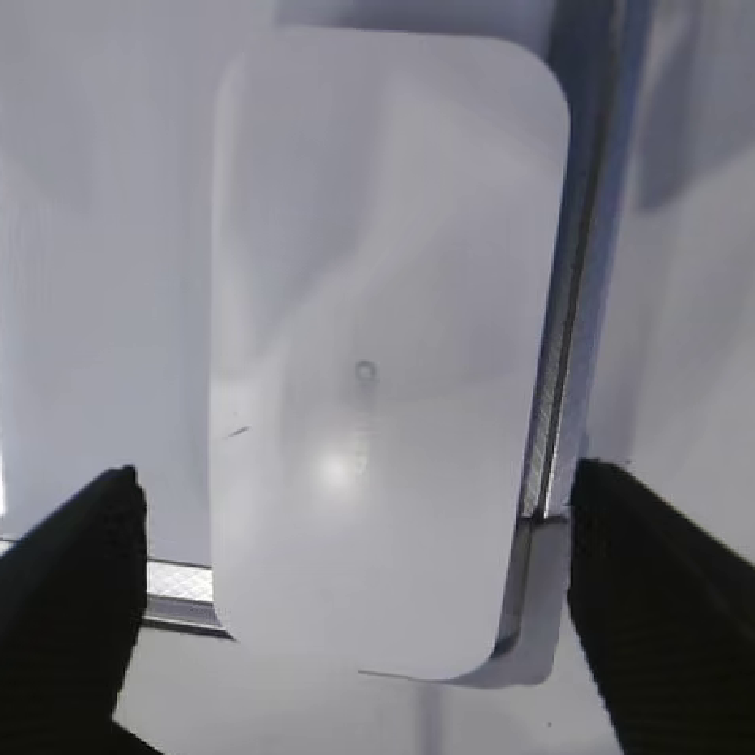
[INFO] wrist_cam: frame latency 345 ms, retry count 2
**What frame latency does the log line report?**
345 ms

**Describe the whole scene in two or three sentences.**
A smooth, pale rectangular panel with rounded corners fills the middle of the view, with a bright glare spot and a small dark mark on it. Behind it are light surfaces and metallic-looking strips along the right and lower left. Two dark gripper fingers reach in from the lower left and lower right.

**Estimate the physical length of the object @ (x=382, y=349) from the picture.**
12.6 cm

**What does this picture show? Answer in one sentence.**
It shows a close view of a plain, rounded rectangular object between two dark gripper fingers, with pale surfaces and shiny metallic edges behind it.

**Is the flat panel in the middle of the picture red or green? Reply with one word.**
White

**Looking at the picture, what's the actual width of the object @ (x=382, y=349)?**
6.0 cm

